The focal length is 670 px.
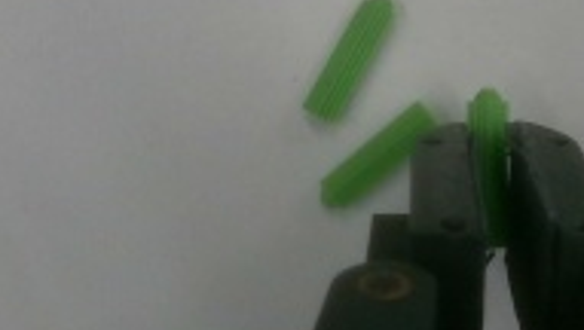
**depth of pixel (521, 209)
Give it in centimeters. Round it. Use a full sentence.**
Looking through the camera, pixel (521, 209) is about 8 cm away.

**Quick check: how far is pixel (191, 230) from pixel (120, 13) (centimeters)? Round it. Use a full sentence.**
The direct distance between pixel (191, 230) and pixel (120, 13) works out to 4 cm.

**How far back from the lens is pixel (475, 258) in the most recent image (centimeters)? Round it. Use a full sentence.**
Pixel (475, 258) in the most recent image lies at roughly 7 cm from the camera.

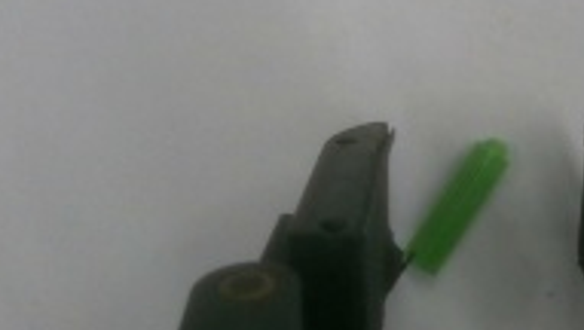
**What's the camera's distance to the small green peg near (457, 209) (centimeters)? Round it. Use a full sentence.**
Measured from the camera, the small green peg near (457, 209) is 11 cm away.

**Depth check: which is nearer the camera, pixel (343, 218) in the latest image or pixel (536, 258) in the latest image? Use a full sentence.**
Measured from the camera, the closer of pixel (343, 218) in the latest image and pixel (536, 258) in the latest image is pixel (343, 218) in the latest image.

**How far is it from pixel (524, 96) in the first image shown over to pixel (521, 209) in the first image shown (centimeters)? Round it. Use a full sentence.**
The distance of pixel (524, 96) in the first image shown from pixel (521, 209) in the first image shown is about 4 cm.

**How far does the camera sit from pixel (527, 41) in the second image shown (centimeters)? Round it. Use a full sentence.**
Pixel (527, 41) in the second image shown has a depth from the camera of 11 cm.

